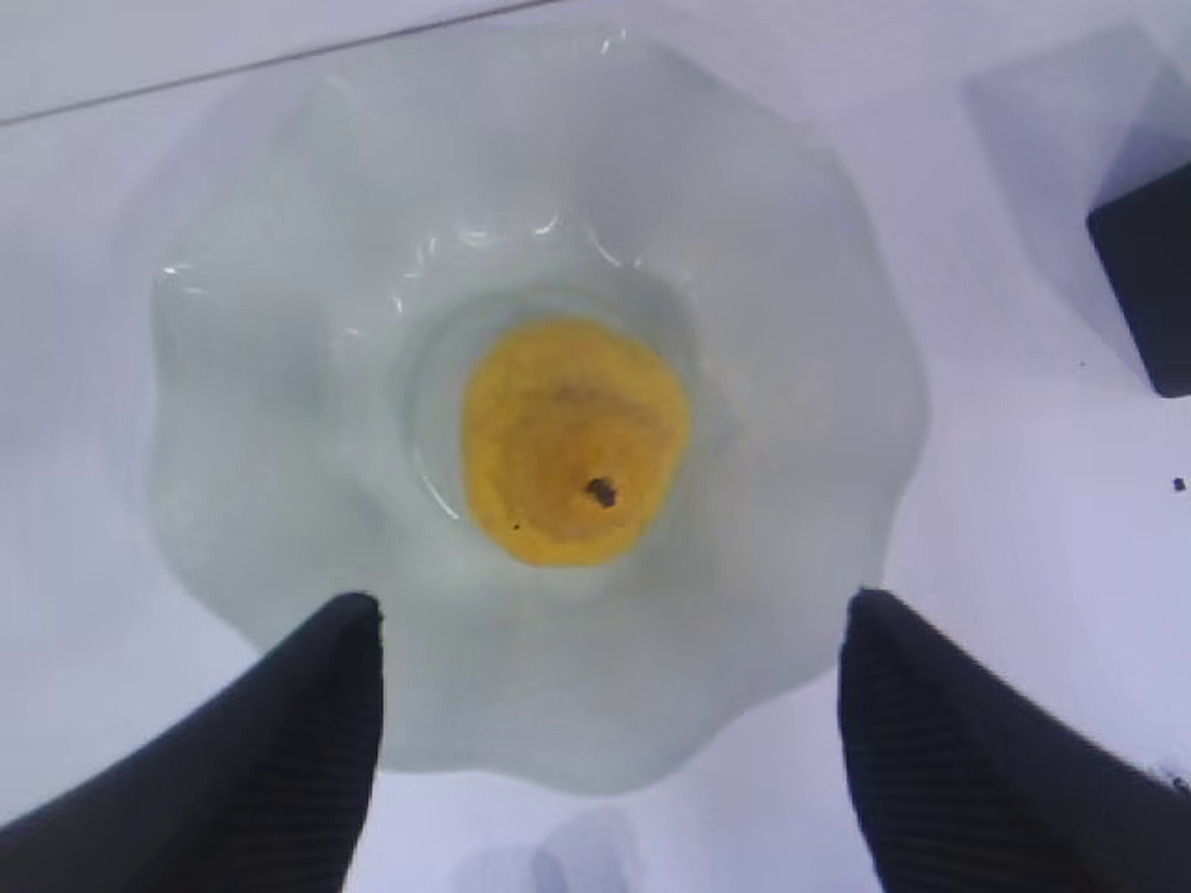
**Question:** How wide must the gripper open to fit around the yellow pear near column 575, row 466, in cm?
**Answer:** Around 7.3 cm across.

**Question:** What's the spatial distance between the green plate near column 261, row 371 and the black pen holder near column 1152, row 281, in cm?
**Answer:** Roughly 28.8 cm in a straight line.

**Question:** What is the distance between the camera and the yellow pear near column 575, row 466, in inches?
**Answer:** The yellow pear near column 575, row 466 sits about 11.6 in away.

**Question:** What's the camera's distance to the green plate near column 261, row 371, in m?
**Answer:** About 0.284 m from the camera.

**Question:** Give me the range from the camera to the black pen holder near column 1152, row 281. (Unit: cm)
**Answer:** 30.4 cm.

